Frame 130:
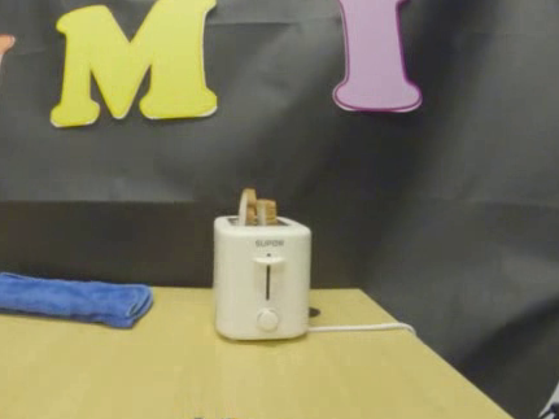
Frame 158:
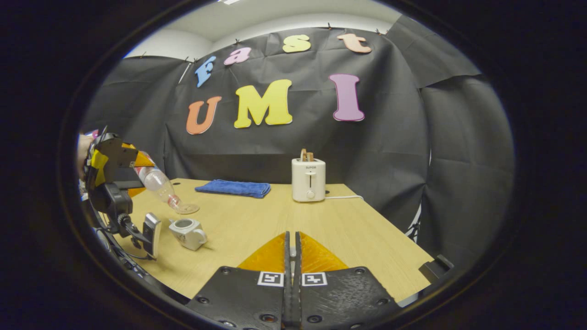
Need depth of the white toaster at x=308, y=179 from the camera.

~49.8 cm.

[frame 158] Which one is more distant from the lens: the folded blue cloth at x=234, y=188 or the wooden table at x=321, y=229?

The folded blue cloth.

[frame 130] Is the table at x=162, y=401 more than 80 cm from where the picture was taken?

Nope.

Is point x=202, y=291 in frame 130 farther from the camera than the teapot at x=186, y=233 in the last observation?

Yep.

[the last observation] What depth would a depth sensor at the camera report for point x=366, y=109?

~58.2 cm.

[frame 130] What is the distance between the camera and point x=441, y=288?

~68.6 cm.

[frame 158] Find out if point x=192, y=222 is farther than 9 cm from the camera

Yep.

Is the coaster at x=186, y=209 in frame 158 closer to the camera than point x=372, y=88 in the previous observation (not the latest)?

Yep.

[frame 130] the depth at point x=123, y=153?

~71.0 cm.

